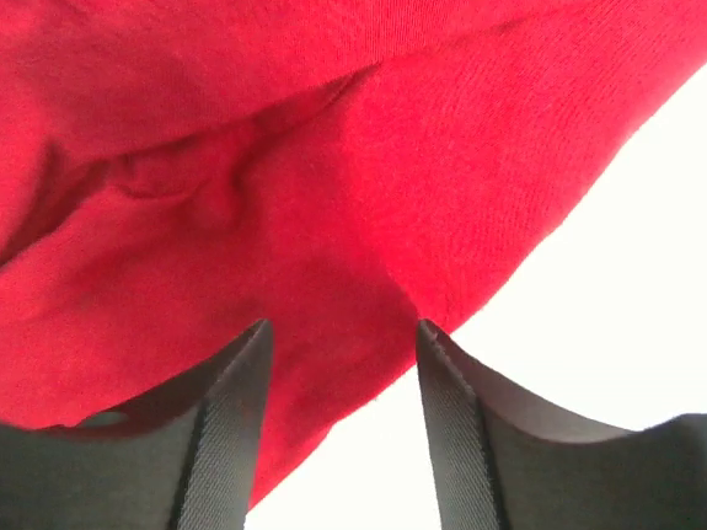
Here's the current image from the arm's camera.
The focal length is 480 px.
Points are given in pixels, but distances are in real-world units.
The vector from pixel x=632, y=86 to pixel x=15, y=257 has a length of 7 in.
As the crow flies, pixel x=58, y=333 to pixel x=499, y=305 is 6 in.
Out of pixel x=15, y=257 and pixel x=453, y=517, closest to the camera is pixel x=453, y=517.
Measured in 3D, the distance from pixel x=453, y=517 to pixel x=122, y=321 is 4 in.
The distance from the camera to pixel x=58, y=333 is 5 in.
